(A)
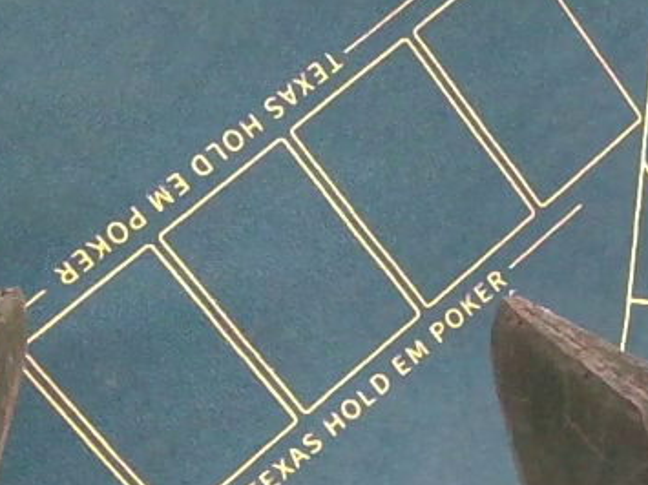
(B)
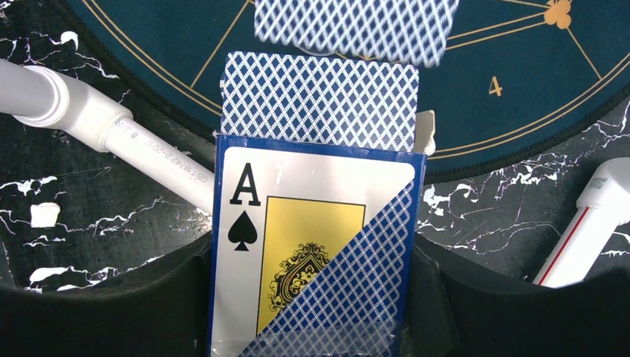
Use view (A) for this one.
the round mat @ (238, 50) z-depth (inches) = 11.4
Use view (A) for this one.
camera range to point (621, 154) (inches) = 13.2
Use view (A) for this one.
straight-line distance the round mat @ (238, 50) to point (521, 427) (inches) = 7.7
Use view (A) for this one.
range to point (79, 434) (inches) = 11.1
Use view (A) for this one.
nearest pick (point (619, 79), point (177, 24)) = point (177, 24)
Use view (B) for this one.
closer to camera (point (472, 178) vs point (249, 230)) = point (249, 230)
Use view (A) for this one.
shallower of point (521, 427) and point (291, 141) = point (521, 427)
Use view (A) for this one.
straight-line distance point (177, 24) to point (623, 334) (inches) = 8.7
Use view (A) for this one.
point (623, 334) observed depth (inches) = 13.3
